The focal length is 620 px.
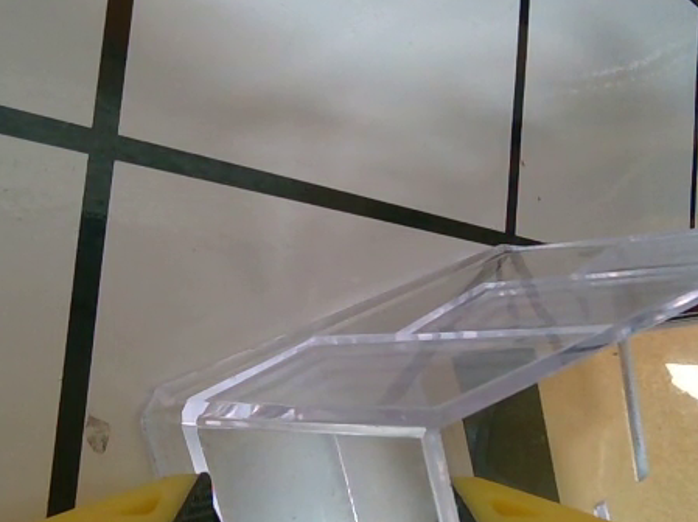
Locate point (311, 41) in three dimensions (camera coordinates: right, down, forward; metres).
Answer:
(-0.007, -0.042, 0.118)

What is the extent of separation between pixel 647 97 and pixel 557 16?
0.051 meters

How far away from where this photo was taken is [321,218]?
119 mm

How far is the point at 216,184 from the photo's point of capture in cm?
10.5

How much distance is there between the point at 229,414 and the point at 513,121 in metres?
0.103

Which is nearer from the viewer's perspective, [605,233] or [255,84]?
[255,84]

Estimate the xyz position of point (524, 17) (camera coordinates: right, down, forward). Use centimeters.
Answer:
(4.5, -6.2, 16.1)

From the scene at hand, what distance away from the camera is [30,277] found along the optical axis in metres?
0.086

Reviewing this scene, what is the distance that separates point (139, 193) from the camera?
96 millimetres

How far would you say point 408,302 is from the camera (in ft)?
0.434

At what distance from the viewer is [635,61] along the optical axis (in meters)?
0.196

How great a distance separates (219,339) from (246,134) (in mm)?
36

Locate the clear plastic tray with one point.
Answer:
[442,356]

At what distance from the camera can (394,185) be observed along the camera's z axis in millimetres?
131

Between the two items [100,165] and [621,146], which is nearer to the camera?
[100,165]

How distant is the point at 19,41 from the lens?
86 millimetres

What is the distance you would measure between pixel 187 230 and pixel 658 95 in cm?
17.1

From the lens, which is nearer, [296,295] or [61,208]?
[61,208]
